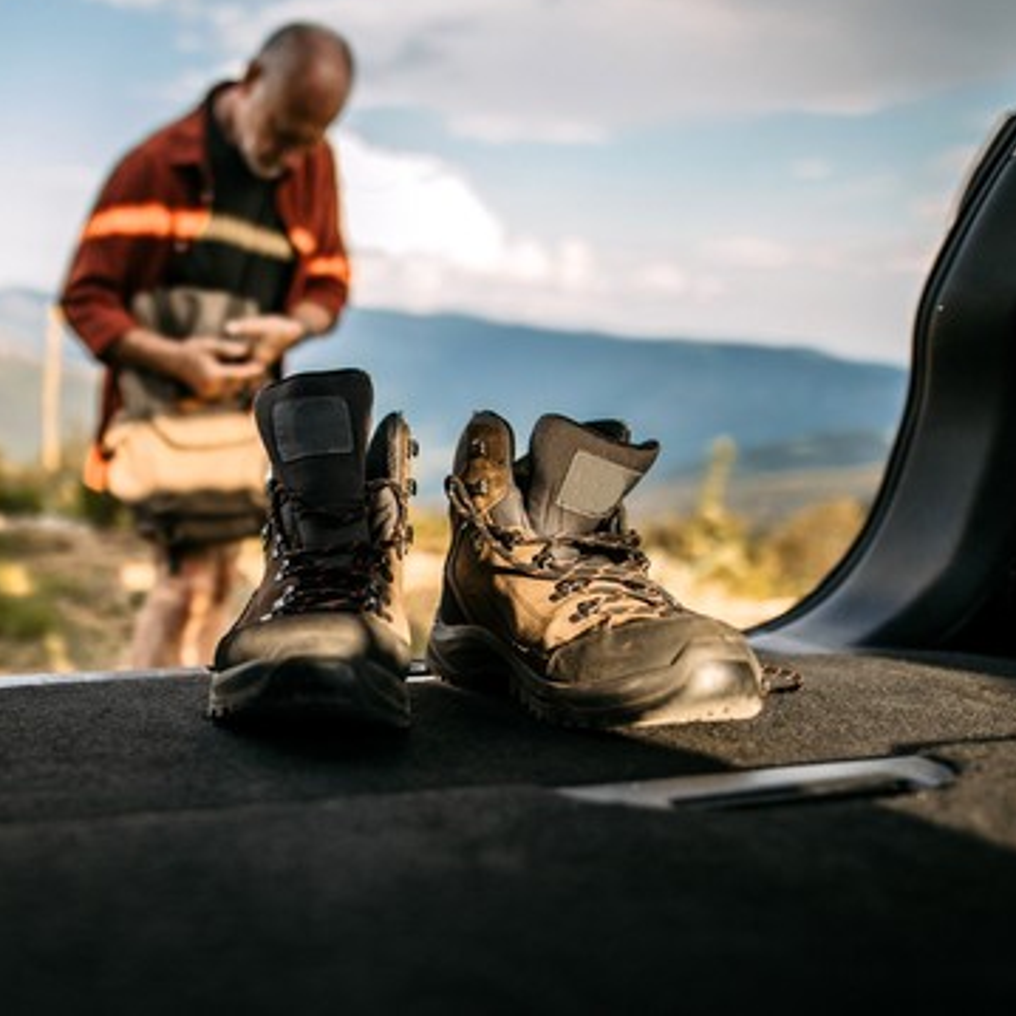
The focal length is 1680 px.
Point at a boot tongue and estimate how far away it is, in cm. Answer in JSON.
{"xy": [321, 451], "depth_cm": 101.4}
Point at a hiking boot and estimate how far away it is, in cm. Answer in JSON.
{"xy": [326, 564], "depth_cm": 101.5}
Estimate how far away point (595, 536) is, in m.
1.077
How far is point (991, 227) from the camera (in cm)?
137.1
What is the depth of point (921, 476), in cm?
147.0
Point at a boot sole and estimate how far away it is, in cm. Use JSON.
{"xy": [604, 700], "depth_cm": 97.2}
